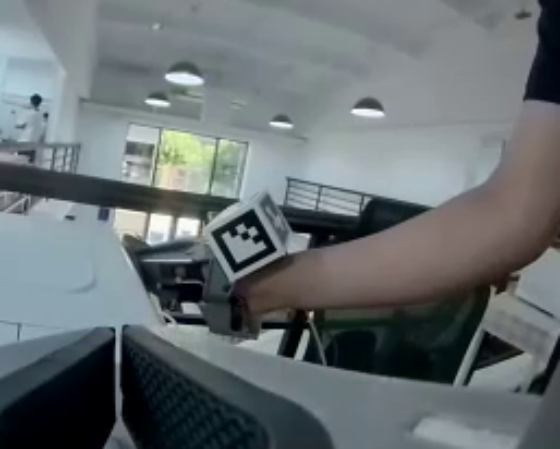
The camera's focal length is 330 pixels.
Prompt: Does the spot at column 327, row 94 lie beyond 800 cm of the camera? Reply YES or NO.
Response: NO

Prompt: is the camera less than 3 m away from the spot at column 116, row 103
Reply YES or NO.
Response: NO

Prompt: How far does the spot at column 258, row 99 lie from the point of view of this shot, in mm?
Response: About 5533 mm

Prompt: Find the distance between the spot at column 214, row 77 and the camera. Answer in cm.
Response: About 514.0 cm

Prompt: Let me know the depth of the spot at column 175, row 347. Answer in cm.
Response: About 9.3 cm

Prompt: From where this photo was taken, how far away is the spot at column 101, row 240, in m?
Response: About 0.345 m

